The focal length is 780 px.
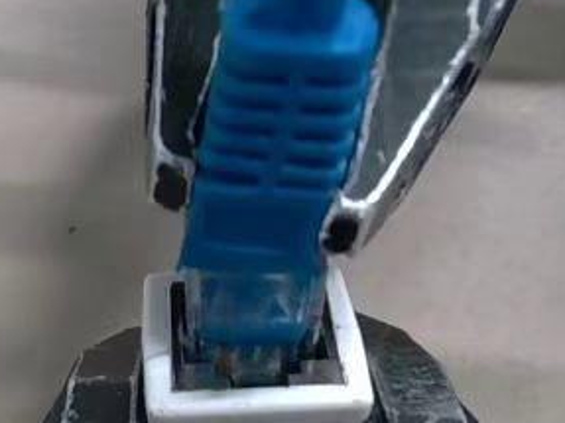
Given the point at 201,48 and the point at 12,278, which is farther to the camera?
the point at 12,278

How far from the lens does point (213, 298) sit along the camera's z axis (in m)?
0.067

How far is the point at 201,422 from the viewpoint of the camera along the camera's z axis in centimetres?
6.9

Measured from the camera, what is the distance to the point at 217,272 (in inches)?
2.59

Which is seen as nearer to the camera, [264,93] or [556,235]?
[264,93]

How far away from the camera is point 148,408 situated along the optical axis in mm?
68

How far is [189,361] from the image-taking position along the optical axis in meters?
0.074

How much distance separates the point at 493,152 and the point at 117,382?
0.304ft

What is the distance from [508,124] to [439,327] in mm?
53

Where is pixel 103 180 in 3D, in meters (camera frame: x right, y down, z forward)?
(-0.030, -0.005, 0.131)

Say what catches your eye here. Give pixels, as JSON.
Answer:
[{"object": "blue cable", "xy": [276, 79]}]

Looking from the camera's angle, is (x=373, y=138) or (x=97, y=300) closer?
(x=373, y=138)

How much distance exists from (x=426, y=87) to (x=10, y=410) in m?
0.063

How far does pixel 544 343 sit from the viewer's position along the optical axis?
0.369 feet

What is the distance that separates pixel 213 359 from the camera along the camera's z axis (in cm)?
7.2

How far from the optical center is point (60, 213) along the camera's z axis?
123 millimetres

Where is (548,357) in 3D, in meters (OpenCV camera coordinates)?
(0.036, 0.020, 0.111)
